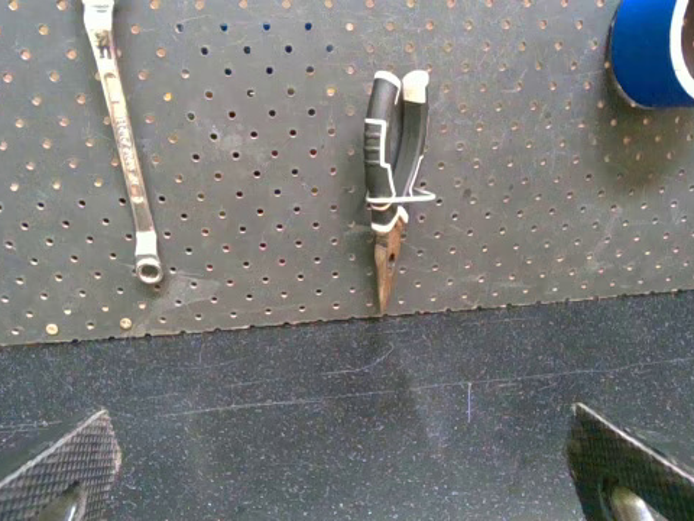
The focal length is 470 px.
Prompt: Which one, up or down in the camera frame, makes the tool point straight at the wrench seen at (x=125, y=138)? Answer in JSON.
Response: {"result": "up"}

Prompt: In which direction and by how much should the end effector translate sideways to align with the wrench seen at (x=125, y=138) in cm? Answer in JSON. Count right as positive.
Response: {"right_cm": -14.2}

Prompt: In gripper-forward terms, how far away is the wrench seen at (x=125, y=138) from the tips in cm? Answer in JSON.
Response: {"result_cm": 21.4}

